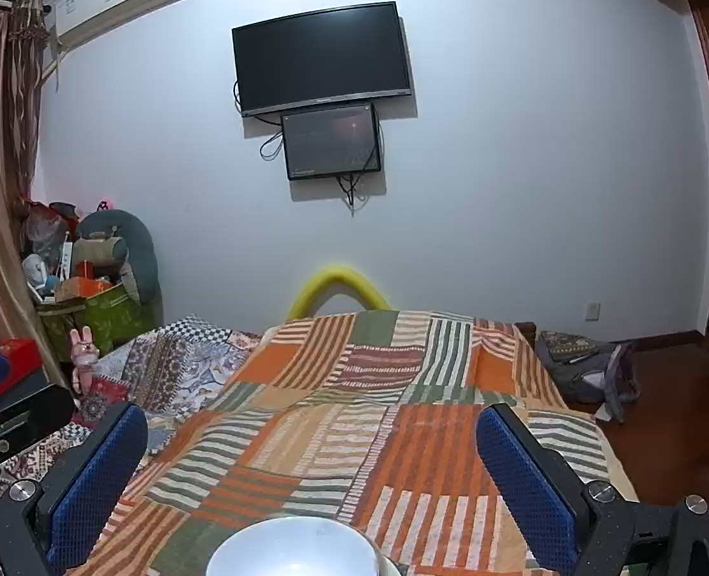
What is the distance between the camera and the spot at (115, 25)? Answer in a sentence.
The spot at (115, 25) has a depth from the camera of 1.50 metres.

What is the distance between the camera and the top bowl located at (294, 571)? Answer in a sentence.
The top bowl located at (294, 571) has a depth from the camera of 0.28 metres.

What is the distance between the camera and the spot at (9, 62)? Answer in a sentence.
The spot at (9, 62) has a depth from the camera of 1.24 metres.

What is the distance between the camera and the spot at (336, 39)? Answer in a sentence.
The spot at (336, 39) has a depth from the camera of 1.42 metres.

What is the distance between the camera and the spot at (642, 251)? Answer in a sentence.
The spot at (642, 251) has a depth from the camera of 1.60 metres.

